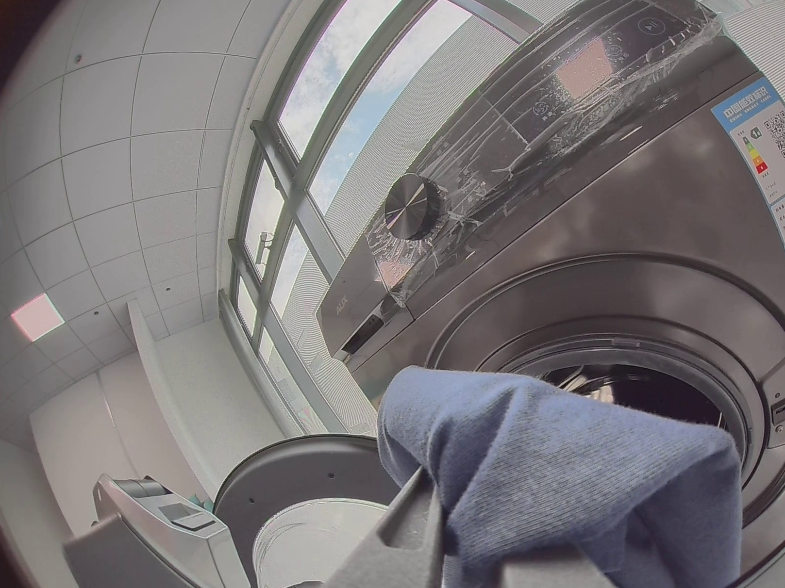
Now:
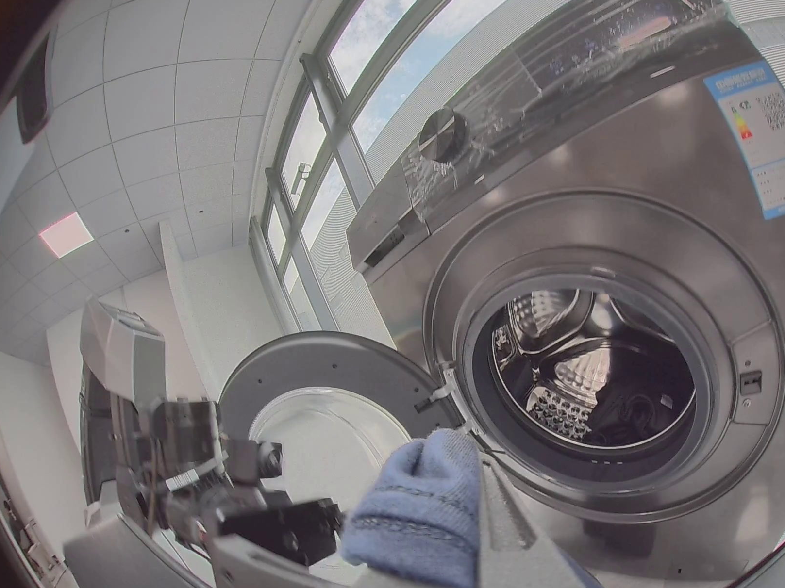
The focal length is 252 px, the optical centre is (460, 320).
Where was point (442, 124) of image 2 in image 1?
[410, 194]
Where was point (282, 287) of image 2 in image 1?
[259, 358]
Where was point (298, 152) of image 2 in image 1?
[259, 221]
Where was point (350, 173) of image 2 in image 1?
[312, 237]
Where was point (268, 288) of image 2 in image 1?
[244, 361]
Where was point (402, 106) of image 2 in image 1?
[356, 164]
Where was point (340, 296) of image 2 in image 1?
[319, 363]
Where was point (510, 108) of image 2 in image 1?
[493, 169]
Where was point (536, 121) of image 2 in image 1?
[525, 182]
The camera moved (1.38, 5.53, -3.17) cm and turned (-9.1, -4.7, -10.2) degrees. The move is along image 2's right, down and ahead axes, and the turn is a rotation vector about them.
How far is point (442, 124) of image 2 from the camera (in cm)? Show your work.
Match in image 1: (410, 194)
Lens distortion: too large to triangulate
Estimated depth ≈ 21.7 cm
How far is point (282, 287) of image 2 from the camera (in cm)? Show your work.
Match in image 1: (259, 358)
Lens distortion: too large to triangulate
Estimated depth ≈ 319.9 cm
